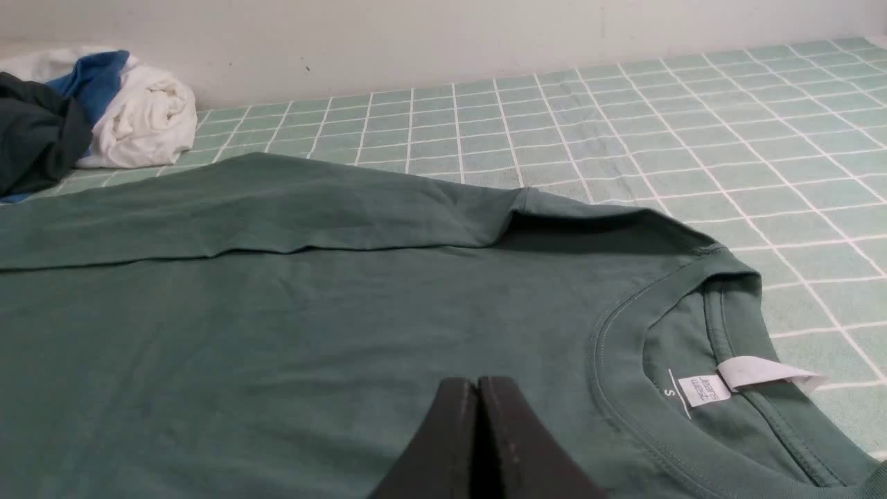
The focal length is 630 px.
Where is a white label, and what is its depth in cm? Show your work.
Location: (707, 390)
Opposite edges: (684, 393), (724, 384)
Span in the image = √((724 - 684)² + (393 - 384)²) = 41 px
Physical span ≈ 2.1 cm
Depth = focal length · physical span / span in the image = 630 · 2.1 / 41 = 32.3 cm
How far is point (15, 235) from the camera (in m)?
0.481
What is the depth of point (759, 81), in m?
0.661
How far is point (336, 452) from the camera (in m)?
0.303
